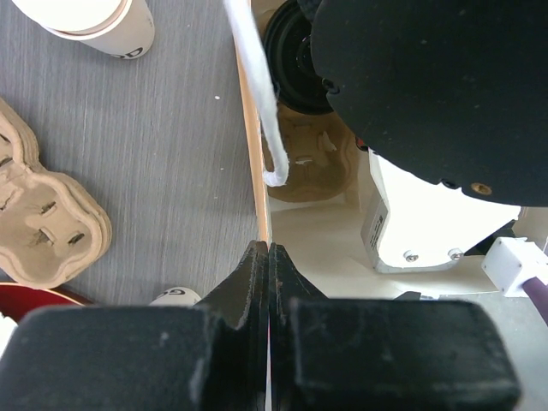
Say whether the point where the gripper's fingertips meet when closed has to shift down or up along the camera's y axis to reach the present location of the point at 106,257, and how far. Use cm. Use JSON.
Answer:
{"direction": "down", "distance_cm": 4.2}

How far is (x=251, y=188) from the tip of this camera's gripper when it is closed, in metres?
0.255

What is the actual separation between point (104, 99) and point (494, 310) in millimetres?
553

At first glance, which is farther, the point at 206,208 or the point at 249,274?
the point at 206,208

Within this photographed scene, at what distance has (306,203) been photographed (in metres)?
0.379

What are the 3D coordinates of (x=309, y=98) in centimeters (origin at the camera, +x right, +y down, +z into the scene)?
(2.7, -8.6, 26.4)

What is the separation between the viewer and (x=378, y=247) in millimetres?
150

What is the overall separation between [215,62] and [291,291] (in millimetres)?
347

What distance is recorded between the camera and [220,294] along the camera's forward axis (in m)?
0.087

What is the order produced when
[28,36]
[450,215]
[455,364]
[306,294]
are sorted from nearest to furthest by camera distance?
[455,364], [306,294], [450,215], [28,36]

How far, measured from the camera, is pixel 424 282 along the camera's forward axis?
0.587 ft

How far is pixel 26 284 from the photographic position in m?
0.333

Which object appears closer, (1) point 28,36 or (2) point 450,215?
(2) point 450,215

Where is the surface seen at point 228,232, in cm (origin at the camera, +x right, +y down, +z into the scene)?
(-5.6, 3.0, 40.6)

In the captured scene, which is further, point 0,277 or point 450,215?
point 0,277

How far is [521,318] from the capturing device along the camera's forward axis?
0.449 m

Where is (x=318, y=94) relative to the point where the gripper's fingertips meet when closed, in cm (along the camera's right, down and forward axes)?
(3.8, -10.7, 11.6)

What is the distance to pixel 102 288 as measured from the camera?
405 mm

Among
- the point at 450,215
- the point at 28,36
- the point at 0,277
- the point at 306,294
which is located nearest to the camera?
the point at 306,294

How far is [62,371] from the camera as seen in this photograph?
30 mm

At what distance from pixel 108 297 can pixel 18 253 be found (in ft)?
0.363

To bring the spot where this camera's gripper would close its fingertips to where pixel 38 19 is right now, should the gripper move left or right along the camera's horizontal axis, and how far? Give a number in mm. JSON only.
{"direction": "left", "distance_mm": 169}

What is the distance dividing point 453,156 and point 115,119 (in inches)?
15.15

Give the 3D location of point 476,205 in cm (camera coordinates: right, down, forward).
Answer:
(8.0, -0.1, 13.2)

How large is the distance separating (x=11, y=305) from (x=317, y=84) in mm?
412

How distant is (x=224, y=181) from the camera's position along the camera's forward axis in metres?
0.396

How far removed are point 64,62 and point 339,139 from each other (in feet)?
1.023
